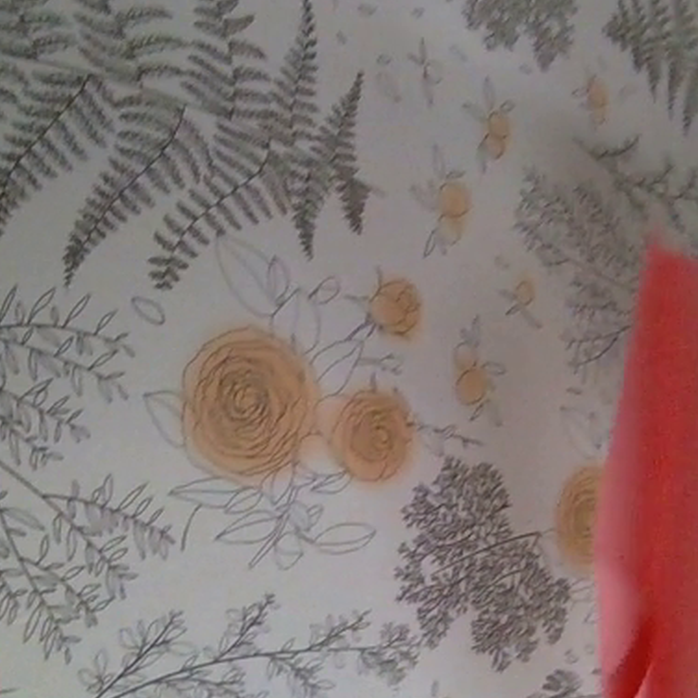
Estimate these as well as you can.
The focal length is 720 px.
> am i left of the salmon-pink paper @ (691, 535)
yes
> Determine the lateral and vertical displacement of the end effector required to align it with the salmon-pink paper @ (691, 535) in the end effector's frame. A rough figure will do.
You'd move 13 cm right and 10 cm down.
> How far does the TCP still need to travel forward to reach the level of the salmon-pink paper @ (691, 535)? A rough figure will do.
Looks like 15 cm.
